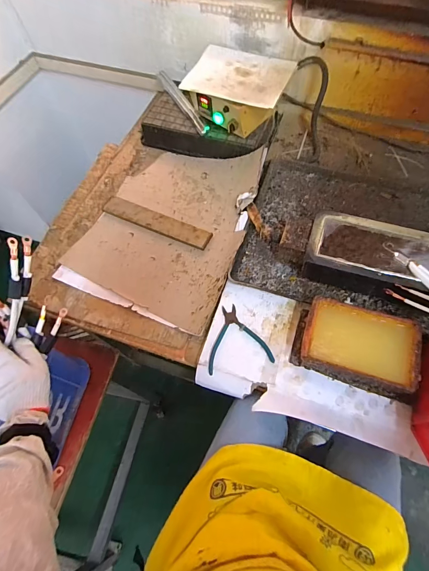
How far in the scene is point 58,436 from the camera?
666 millimetres

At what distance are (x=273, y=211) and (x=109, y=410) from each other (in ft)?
3.57

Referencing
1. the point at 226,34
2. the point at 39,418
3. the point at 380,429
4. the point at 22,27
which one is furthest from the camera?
the point at 22,27

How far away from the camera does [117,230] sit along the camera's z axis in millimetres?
824

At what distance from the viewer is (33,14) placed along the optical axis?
1099 mm

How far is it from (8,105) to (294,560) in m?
1.49

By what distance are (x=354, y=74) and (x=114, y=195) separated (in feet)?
2.38

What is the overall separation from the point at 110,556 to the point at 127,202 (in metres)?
1.13

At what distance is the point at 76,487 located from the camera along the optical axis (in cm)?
124.2

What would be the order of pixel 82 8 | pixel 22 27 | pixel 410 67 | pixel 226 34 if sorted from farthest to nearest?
pixel 22 27 → pixel 82 8 → pixel 226 34 → pixel 410 67

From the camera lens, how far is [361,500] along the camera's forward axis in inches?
19.16

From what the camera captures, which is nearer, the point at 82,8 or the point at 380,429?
the point at 380,429

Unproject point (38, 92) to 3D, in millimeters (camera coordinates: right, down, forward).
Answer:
(-626, -693, 1212)

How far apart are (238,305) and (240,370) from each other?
14.1cm

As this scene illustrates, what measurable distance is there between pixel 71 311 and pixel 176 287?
0.24m

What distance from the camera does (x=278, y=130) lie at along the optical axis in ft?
3.06

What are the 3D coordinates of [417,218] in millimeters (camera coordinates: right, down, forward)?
(496, -162, 723)

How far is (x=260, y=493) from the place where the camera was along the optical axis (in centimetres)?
49.6

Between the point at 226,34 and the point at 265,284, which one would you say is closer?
the point at 265,284

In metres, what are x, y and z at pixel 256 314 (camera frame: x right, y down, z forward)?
(0.091, 0.063, 0.656)

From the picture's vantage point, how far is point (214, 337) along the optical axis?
64.0 cm

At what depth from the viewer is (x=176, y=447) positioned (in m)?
1.27

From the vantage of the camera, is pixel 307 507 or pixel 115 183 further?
pixel 115 183
